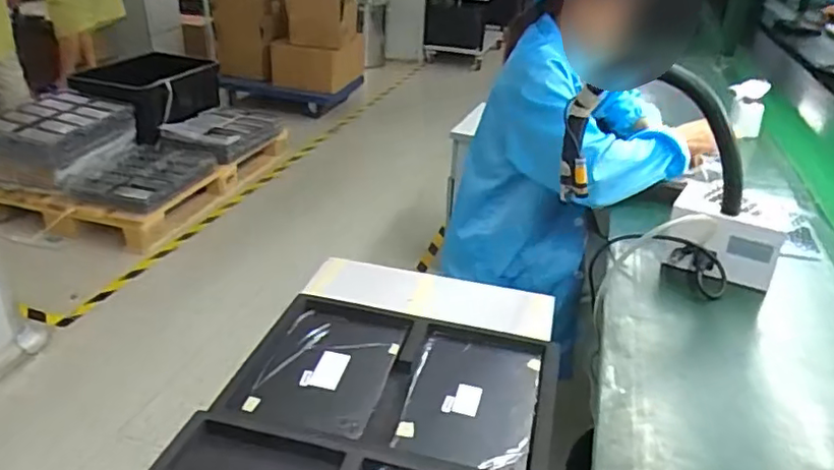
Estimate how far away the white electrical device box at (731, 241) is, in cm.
97.5
